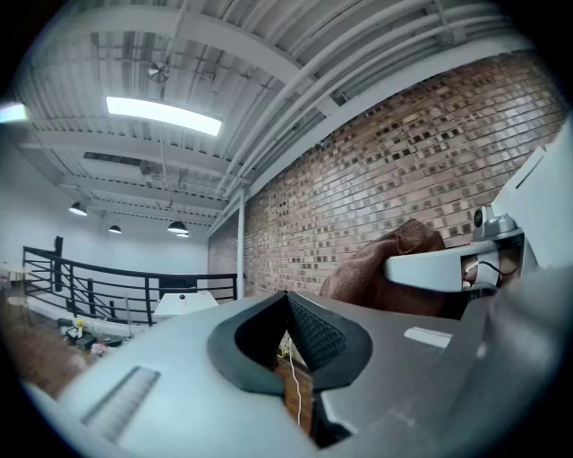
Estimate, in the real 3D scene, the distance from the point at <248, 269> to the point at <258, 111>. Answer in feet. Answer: 7.8 feet or so.
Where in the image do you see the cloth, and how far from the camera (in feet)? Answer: <378, 268>, 0.4 feet
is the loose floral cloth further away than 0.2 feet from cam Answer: I'd need a view that shows the loose floral cloth, and this one doesn't.
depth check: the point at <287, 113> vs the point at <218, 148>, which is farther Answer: Looks like the point at <218, 148>.
